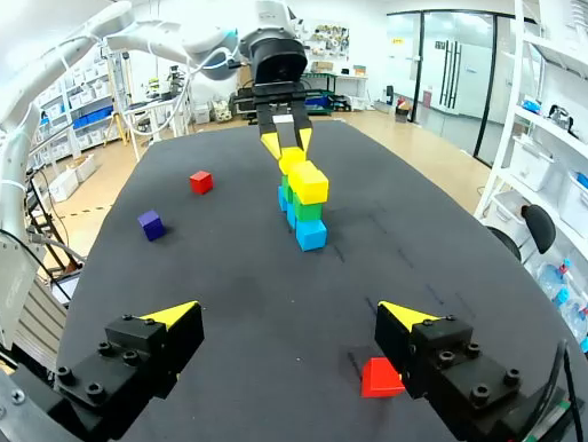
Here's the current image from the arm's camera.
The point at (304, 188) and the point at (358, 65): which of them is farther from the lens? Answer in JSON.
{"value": "point at (358, 65)"}

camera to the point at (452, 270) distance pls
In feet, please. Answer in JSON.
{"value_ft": 0.9}

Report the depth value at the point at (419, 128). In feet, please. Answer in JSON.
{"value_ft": 12.0}

